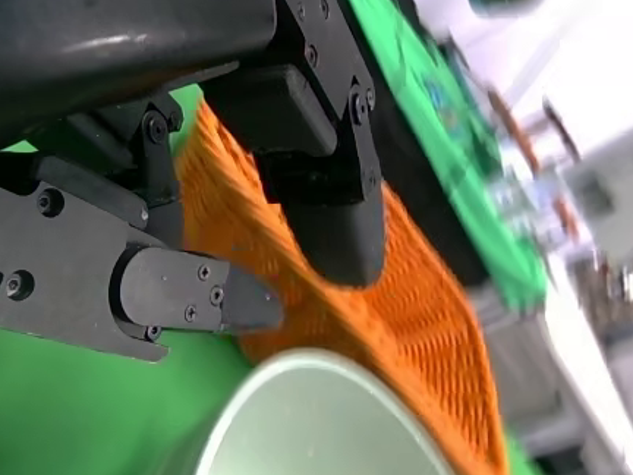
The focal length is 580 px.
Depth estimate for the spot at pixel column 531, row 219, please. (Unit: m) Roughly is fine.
Approximately 0.99 meters.
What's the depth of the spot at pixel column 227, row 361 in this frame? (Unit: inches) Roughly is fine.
Approximately 13 inches.
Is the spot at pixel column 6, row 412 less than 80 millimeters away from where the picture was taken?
no
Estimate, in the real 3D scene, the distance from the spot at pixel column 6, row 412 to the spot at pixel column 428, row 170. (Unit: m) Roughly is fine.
approx 0.79 meters
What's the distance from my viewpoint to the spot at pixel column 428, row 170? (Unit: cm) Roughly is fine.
The depth is 92 centimeters.
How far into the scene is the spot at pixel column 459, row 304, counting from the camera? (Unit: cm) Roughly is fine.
I'd estimate 50 centimeters.
